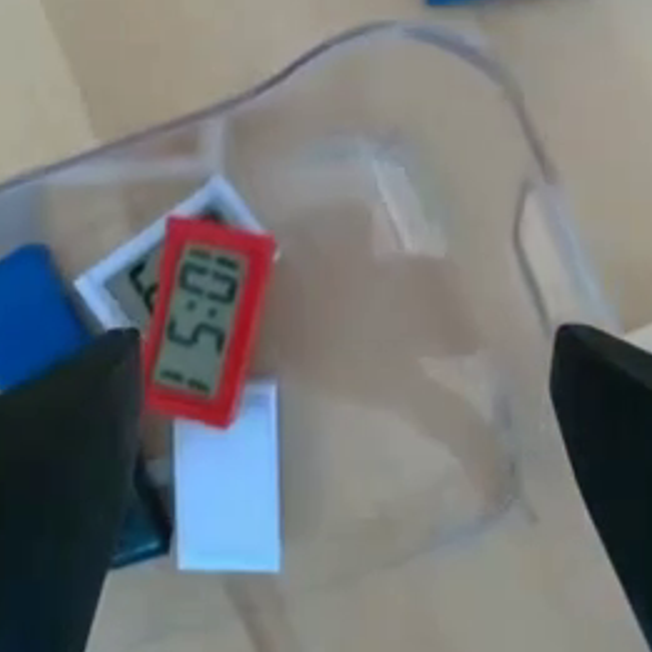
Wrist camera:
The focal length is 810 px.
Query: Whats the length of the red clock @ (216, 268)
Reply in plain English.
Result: Roughly 61 mm.
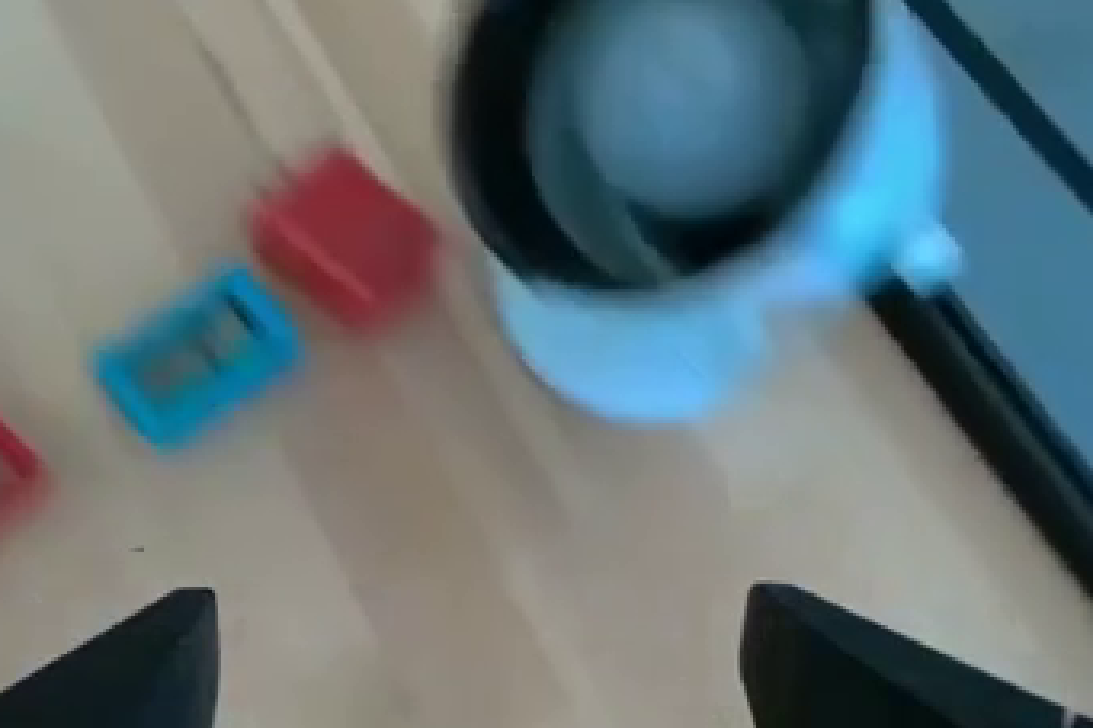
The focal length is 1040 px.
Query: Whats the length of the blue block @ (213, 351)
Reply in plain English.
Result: Roughly 67 mm.
